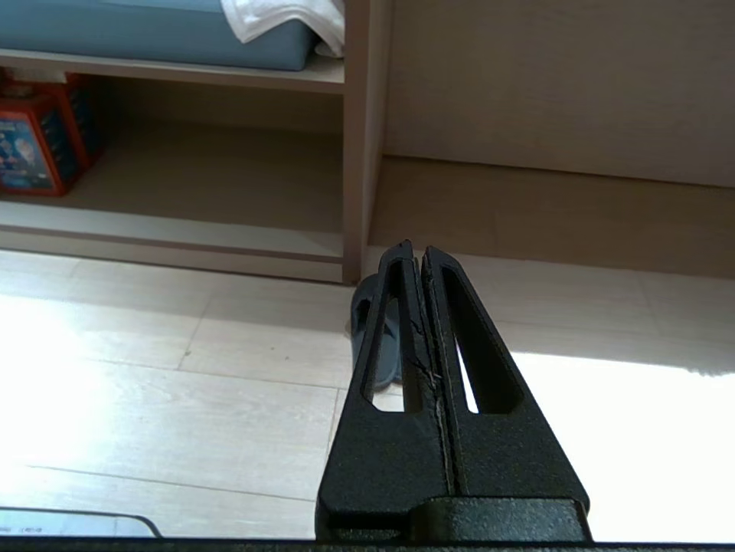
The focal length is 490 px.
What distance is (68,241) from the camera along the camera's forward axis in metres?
1.05

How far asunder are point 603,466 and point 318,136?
1.00 meters

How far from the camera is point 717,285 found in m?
1.07

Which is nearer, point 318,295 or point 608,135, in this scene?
point 318,295

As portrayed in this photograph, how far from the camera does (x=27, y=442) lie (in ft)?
2.55

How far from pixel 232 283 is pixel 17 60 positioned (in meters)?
0.51

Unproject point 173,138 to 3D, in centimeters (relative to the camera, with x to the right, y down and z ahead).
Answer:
(-50.2, -35.6, 128.7)

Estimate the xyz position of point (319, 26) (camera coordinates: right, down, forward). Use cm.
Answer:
(-7.3, -37.9, 75.1)

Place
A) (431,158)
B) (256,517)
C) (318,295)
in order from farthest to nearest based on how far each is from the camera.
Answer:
1. (431,158)
2. (318,295)
3. (256,517)

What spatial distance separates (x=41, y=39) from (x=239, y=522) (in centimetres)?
80.2

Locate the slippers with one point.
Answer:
(389, 361)

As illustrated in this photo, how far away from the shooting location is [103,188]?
1134 mm

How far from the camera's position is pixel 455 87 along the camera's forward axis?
1.25 meters

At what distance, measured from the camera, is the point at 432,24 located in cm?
116.2

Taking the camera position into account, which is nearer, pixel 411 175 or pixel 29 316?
pixel 29 316

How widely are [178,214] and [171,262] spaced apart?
0.349ft

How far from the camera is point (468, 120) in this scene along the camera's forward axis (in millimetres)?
1314

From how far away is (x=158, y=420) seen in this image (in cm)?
81.3
